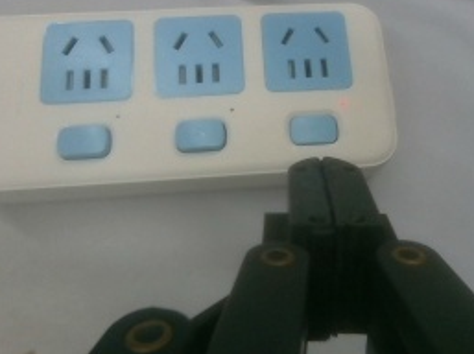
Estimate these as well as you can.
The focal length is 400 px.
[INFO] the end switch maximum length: 1.7 cm
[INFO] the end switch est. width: 1.2 cm
